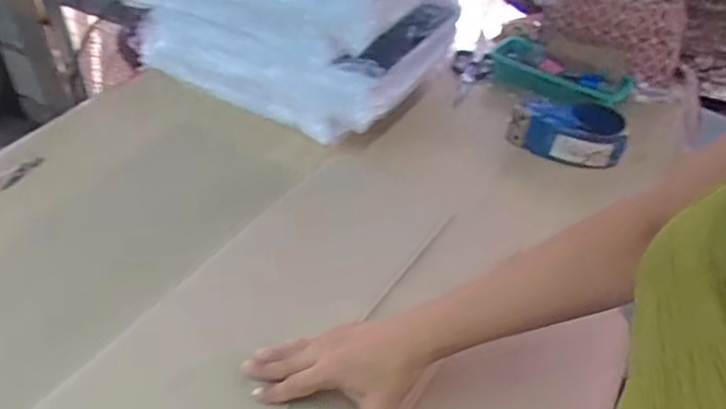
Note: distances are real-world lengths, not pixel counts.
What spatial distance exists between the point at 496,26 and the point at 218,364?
3.883ft

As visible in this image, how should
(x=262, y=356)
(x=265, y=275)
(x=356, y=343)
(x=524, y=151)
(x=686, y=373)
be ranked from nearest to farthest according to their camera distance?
(x=686, y=373) < (x=356, y=343) < (x=262, y=356) < (x=265, y=275) < (x=524, y=151)

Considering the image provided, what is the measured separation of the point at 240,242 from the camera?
68.9cm

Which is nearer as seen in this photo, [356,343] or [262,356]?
[356,343]

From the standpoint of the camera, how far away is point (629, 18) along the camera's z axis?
1068 mm

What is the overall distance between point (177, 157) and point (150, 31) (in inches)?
9.86

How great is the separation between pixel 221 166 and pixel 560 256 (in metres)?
0.608

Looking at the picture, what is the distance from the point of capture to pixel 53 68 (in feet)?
7.532

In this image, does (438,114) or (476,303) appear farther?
(438,114)

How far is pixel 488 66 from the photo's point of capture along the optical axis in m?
1.160

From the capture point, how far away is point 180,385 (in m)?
0.531

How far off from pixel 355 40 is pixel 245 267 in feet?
1.121

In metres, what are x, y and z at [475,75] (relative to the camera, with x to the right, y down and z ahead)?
(0.209, -0.239, 1.133)

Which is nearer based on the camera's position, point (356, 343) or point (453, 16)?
point (356, 343)

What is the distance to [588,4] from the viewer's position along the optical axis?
1.071 metres

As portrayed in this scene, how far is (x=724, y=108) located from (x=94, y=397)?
4.059 ft

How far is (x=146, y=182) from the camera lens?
0.924m

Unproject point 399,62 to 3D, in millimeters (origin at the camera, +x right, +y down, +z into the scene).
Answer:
(54, -209, 893)

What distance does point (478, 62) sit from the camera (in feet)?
3.862

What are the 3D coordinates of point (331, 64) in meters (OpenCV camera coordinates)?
(-0.045, -0.199, 0.862)

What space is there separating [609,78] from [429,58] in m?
0.338

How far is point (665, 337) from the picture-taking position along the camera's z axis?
0.265 m

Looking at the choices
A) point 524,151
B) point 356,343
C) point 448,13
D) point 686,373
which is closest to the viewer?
point 686,373
